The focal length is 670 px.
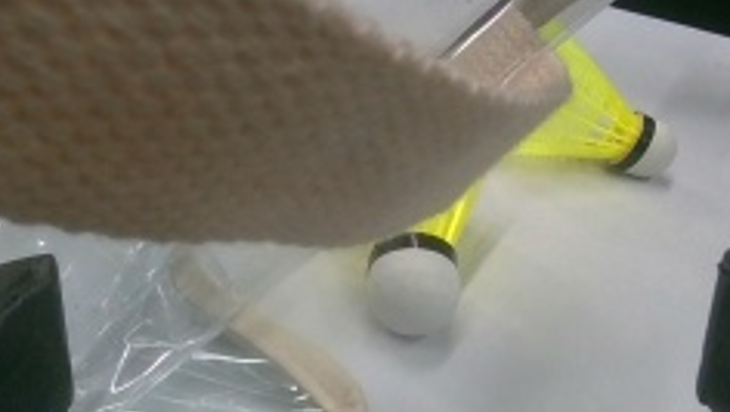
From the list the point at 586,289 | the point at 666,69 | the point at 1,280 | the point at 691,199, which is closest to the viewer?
the point at 1,280

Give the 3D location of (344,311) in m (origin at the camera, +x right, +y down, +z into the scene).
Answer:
(-0.007, 0.033, 0.209)

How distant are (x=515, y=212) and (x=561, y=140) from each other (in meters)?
0.05

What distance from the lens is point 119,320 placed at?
0.597ft

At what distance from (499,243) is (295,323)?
93 mm

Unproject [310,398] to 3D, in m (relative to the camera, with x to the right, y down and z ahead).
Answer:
(-0.015, 0.051, 0.174)

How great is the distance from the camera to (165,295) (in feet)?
0.64

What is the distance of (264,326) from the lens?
0.640ft

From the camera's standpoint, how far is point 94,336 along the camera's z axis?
0.18 metres

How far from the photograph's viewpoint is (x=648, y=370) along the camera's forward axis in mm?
210

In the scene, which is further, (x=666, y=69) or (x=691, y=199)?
(x=666, y=69)

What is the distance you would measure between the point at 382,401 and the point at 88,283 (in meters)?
0.09

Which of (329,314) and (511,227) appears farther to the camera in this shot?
(511,227)

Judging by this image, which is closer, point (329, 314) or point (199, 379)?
point (199, 379)

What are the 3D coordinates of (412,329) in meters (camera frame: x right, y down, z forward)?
(0.014, 0.037, 0.198)

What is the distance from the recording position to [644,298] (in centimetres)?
24.2

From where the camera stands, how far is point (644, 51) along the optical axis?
49.5 centimetres

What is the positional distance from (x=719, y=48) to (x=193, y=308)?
19.34 inches

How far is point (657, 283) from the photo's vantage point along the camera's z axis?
25.1 centimetres

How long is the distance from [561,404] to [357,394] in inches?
2.31

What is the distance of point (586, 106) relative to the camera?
0.30 metres

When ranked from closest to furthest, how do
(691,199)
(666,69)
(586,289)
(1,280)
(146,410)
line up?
(1,280), (146,410), (586,289), (691,199), (666,69)
